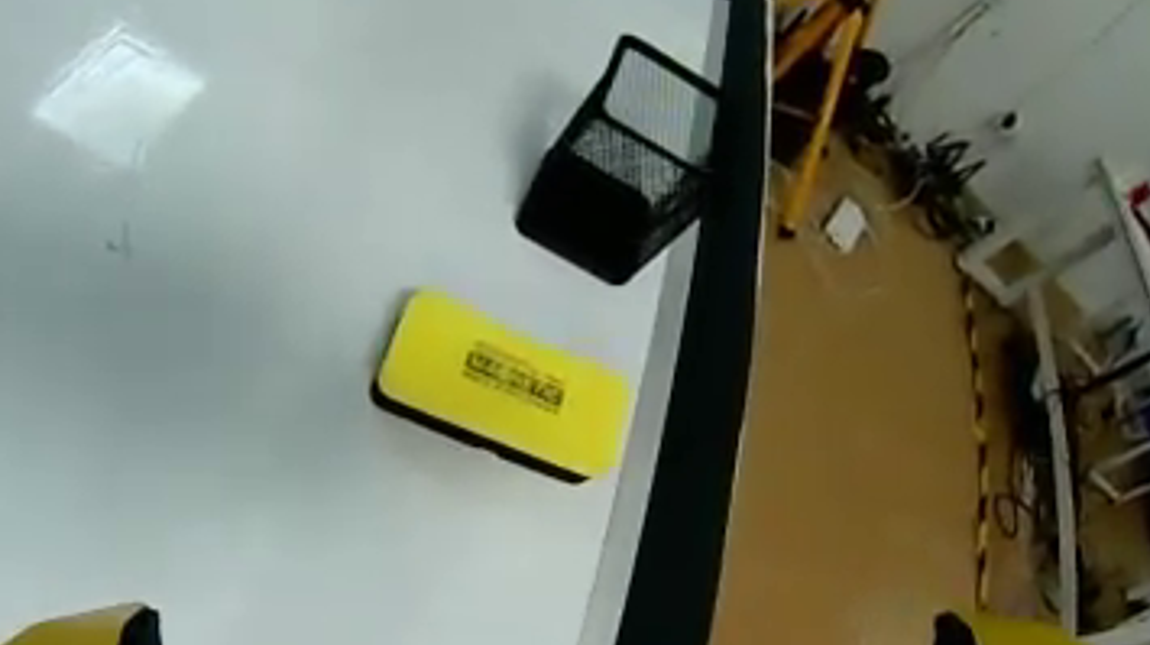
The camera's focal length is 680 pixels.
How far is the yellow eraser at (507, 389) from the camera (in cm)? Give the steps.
Real size ≈ 11.0 cm
Edge pixels: (390, 341), (620, 437)
Size in pixels = √((620 - 390)² + (437 - 341)²) = 249 px
Depth = focal length · real size / size in pixels = 680 · 11.0 / 249 = 30.0 cm
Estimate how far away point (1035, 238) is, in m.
2.597
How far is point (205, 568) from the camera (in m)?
0.227
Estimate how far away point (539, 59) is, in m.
0.442
